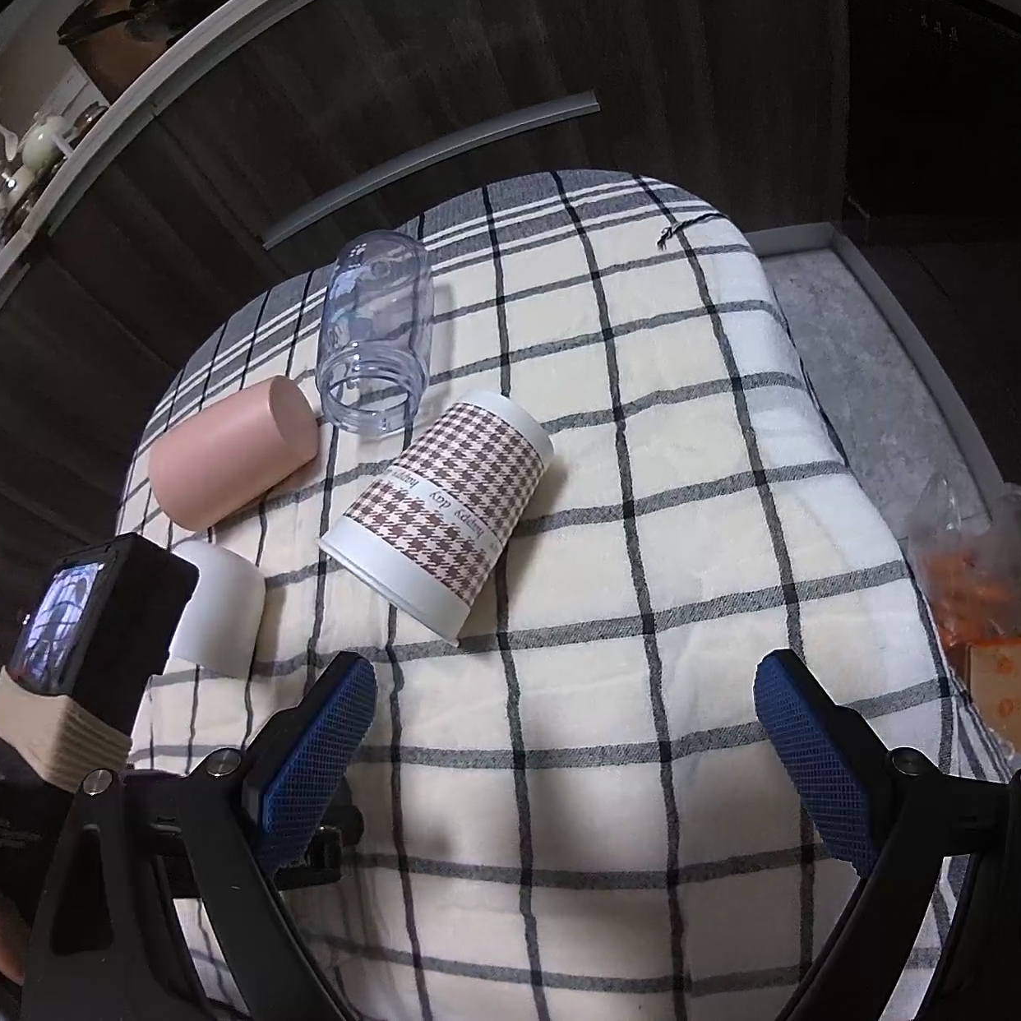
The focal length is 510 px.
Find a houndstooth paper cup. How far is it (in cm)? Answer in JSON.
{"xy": [442, 512], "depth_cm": 18.1}
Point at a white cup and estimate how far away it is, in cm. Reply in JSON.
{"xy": [219, 610], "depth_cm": 21.2}
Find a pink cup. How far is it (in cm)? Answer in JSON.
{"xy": [228, 455], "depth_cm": 24.7}
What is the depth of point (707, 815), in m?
0.162
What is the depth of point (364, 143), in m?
0.551
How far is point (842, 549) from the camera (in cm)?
18.9
